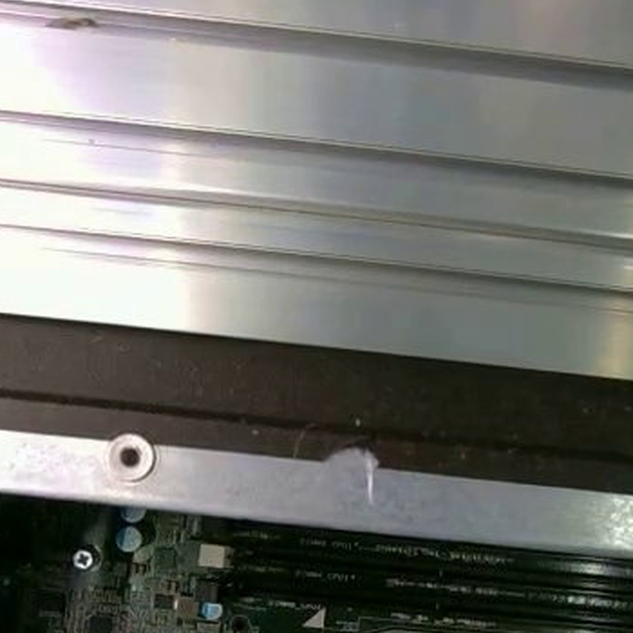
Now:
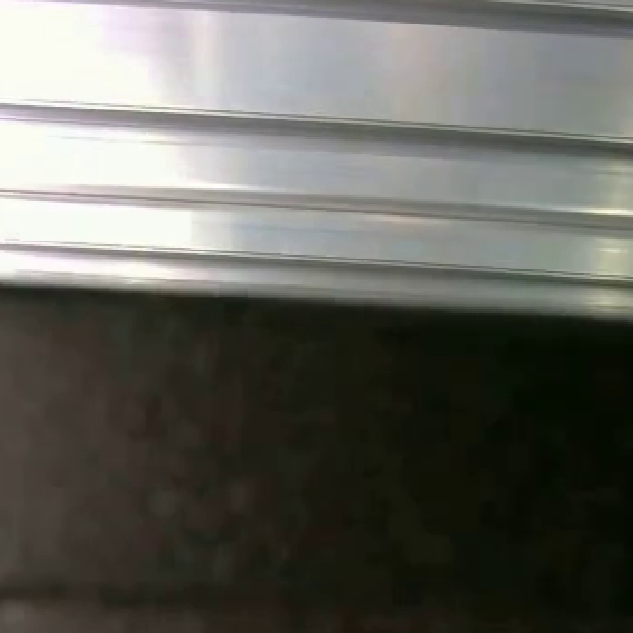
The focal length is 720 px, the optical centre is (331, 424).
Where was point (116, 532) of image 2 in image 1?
hidden
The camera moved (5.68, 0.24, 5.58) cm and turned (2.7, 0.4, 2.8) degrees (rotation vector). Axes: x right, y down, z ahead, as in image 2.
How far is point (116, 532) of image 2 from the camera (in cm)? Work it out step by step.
In image 1: hidden, so can't triangulate
Depth: about 17.3 cm
